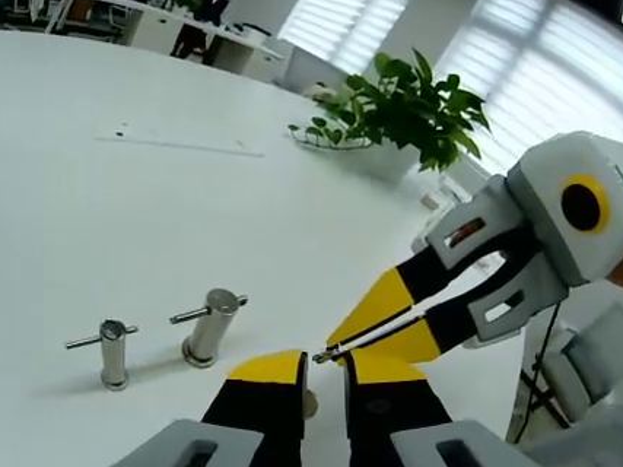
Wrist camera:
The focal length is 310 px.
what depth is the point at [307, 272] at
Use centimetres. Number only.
34.5

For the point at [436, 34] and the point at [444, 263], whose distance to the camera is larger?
point at [436, 34]

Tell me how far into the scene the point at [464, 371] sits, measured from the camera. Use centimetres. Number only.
33.8

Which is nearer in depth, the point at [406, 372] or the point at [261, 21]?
point at [406, 372]

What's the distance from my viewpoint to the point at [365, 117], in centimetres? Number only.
74.3

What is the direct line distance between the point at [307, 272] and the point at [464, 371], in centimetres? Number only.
24.5

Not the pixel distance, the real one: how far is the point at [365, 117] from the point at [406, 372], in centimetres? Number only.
74.6

